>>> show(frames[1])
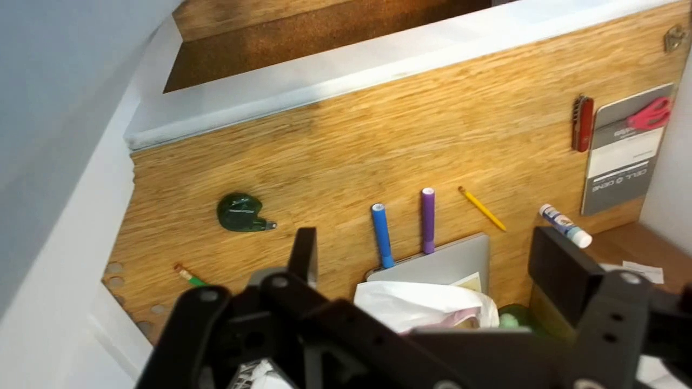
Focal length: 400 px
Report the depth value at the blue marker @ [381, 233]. ~58.0 cm
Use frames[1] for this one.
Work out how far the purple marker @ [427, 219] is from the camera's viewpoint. ~59.1 cm
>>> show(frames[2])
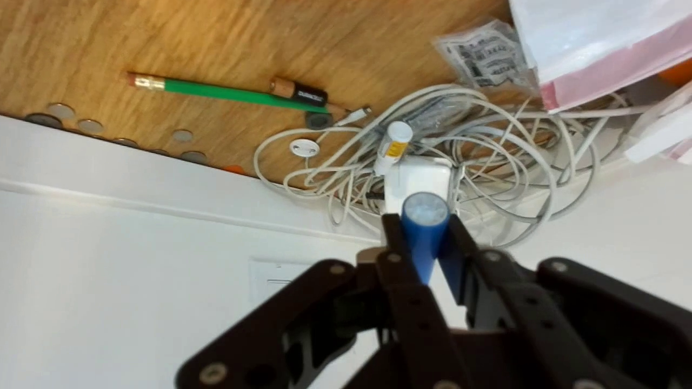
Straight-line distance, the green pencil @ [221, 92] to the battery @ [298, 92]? ~6.2 cm
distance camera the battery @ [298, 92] ~33.0 cm
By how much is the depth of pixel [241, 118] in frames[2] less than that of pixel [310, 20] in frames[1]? 71.3 cm
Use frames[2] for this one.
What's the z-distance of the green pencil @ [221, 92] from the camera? ~32.3 cm
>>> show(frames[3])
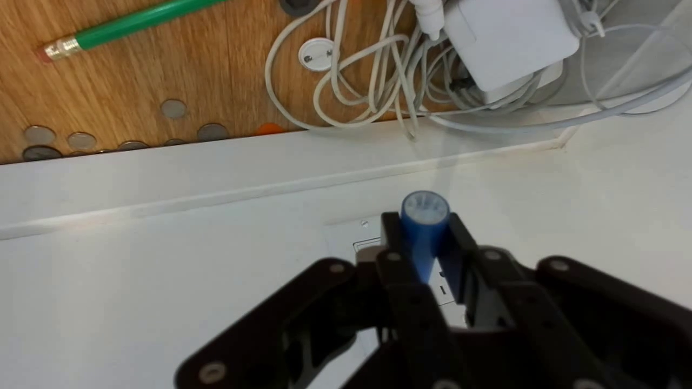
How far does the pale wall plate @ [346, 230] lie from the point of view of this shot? ~33.0 cm
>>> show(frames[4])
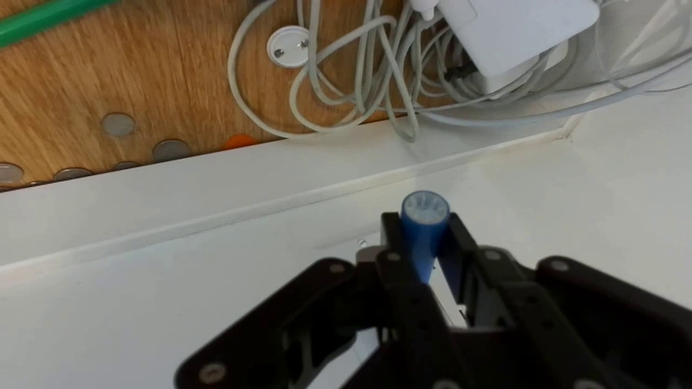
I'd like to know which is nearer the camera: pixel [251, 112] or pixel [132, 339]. Pixel [132, 339]
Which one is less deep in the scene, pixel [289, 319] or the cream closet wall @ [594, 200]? Pixel [289, 319]
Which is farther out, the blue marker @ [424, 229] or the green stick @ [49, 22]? The green stick
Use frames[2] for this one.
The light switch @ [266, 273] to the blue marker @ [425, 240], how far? ~32.5 cm
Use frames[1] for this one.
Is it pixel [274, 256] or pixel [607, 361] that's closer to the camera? Pixel [607, 361]
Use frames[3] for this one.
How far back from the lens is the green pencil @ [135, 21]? ~23.8 cm
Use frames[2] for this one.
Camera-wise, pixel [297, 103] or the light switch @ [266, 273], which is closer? Pixel [297, 103]
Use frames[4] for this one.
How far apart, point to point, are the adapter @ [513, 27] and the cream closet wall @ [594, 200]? ~19.5 cm
